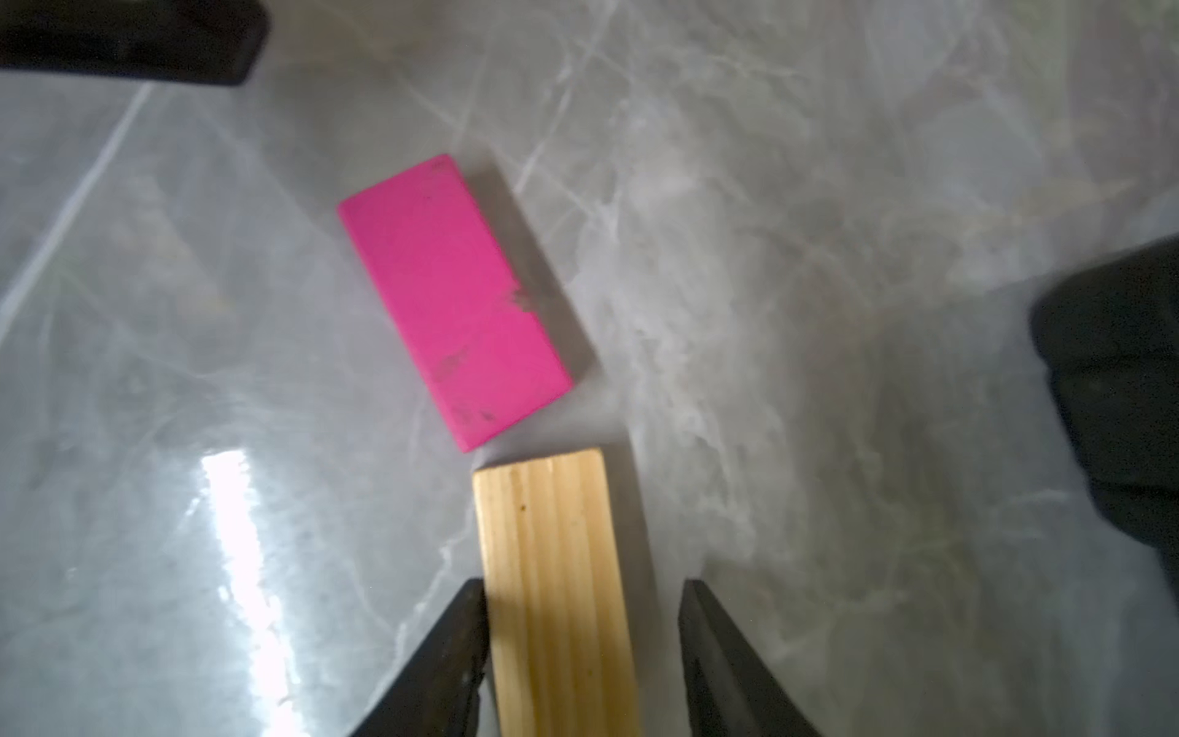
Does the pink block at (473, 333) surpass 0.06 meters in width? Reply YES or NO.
NO.
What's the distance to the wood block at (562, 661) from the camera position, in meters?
0.086 meters.
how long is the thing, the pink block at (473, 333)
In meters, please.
I'd guess 0.059 meters.
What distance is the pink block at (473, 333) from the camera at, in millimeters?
The camera is 92 millimeters from the pink block at (473, 333).
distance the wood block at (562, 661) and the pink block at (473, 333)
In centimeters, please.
It comes to 6.8 centimeters.
